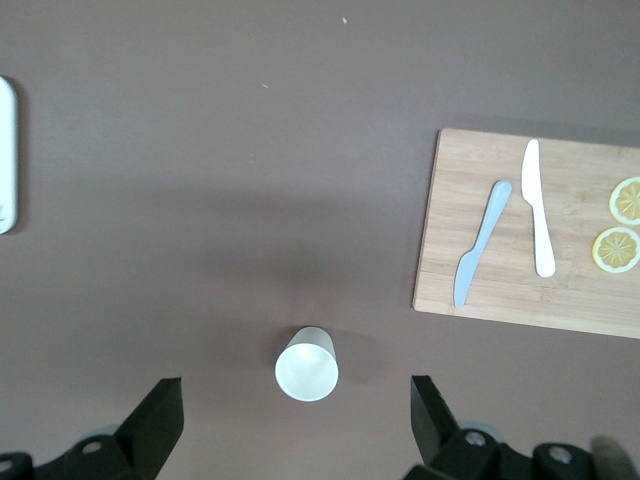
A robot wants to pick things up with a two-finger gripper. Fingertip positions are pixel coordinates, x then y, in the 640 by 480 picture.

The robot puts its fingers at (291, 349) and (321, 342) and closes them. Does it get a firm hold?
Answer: No

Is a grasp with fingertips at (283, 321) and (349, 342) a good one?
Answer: No

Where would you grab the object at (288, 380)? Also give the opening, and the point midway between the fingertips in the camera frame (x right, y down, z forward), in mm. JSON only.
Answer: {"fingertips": [[278, 346], [343, 361]], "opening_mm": 90, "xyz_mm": [-16, 153, 525]}

